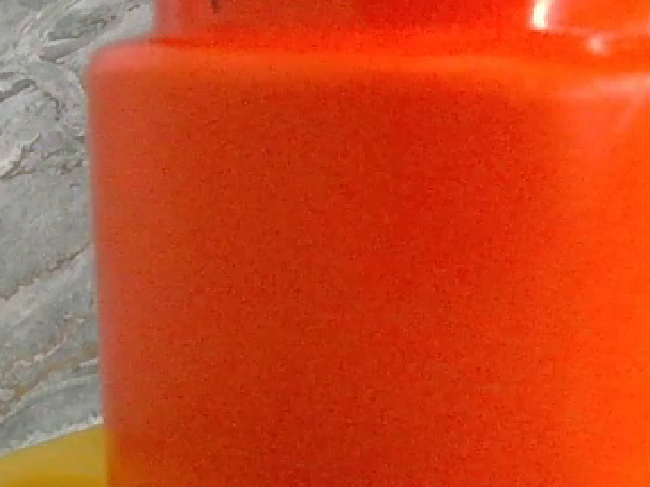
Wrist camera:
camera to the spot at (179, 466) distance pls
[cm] 5.5 cm.
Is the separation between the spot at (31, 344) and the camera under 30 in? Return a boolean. True
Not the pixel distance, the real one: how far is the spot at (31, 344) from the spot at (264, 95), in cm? 27.6 cm.
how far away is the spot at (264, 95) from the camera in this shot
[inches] 1.8 in.
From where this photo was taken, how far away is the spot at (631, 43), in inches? 1.9 in.
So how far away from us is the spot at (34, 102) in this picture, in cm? 36.6 cm.
